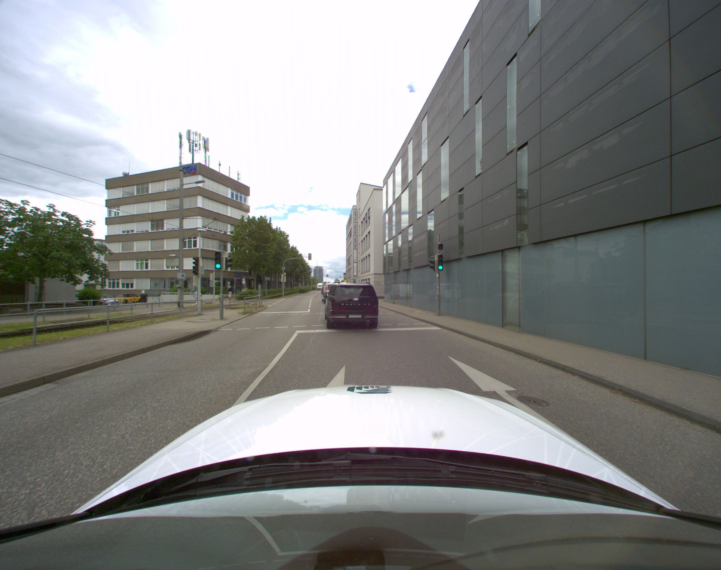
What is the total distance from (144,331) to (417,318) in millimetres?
10998

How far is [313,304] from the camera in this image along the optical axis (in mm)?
25067

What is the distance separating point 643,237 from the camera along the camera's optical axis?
546 cm

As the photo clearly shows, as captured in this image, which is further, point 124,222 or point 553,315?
point 124,222

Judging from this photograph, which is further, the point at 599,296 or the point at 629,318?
the point at 599,296

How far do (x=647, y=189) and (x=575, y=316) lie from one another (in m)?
3.14

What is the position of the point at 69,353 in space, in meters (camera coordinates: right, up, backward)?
(-6.81, -1.59, -6.20)

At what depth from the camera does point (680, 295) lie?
16.1 feet

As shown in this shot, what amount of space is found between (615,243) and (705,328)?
2.21 meters

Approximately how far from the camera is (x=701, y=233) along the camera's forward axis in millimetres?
4659

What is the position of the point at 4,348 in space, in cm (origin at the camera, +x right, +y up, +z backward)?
(-885, -157, -661)

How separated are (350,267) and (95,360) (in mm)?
68135

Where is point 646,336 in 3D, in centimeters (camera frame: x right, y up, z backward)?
(565, -105, -543)

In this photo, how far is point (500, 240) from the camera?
31.8 ft

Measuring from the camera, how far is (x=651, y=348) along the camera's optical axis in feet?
17.5

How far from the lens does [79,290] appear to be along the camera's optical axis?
24813mm

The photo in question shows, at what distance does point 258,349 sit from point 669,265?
889cm

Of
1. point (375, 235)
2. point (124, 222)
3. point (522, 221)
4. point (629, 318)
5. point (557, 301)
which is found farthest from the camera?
point (124, 222)

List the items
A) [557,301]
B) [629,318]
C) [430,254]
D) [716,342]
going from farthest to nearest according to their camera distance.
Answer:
1. [430,254]
2. [557,301]
3. [629,318]
4. [716,342]

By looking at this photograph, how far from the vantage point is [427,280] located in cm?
1716

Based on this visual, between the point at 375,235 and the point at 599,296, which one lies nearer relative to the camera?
the point at 599,296

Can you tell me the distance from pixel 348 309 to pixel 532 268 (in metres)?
5.93

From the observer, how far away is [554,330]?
7.63 m
